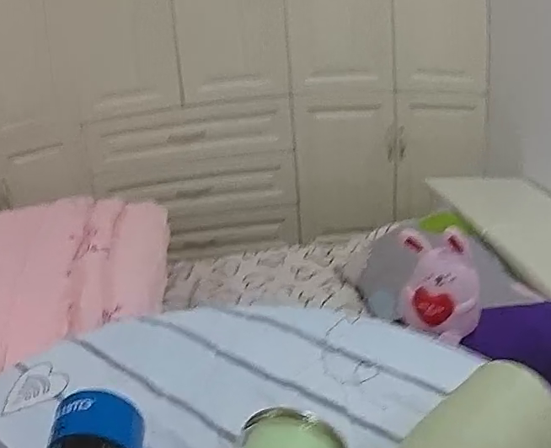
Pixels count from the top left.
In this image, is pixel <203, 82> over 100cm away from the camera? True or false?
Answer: true
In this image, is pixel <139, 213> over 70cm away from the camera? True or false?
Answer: true
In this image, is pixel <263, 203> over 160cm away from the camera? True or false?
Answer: true
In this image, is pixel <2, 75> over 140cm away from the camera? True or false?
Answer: true
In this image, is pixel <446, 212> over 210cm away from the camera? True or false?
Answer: false
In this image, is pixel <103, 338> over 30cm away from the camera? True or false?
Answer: true
